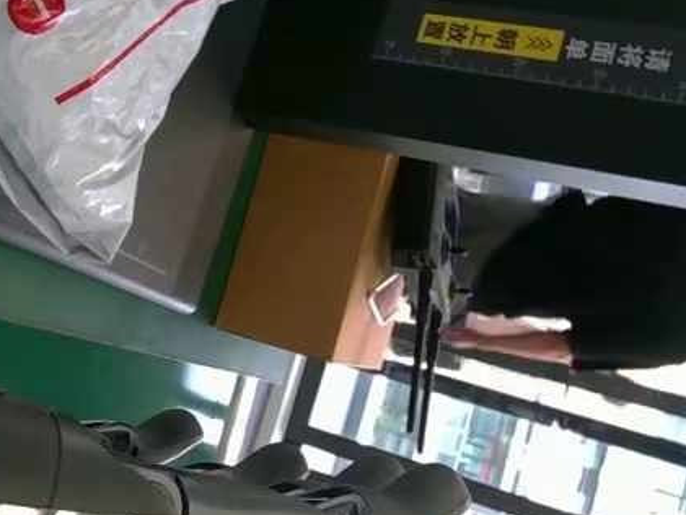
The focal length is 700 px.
(1) Which is closer: the spot at 272,201, the spot at 471,90?
A: the spot at 471,90
B: the spot at 272,201
Solution: A
(2) From where this photo was taken, how far away is the spot at 590,13?
A: 14.8 cm
B: 81.0 cm
C: 46.0 cm
D: 26.1 cm
Solution: C
(3) Need depth of the spot at 520,88 from the camera.
A: 45.9 cm
B: 28.8 cm
Solution: A
(4) Give me the range from the camera to the spot at 636,13.
A: 45.3 cm
B: 31.2 cm
Solution: A
(5) What is the distance between the camera and the spot at 543,17?
A: 25.0 cm
B: 46.6 cm
Solution: B
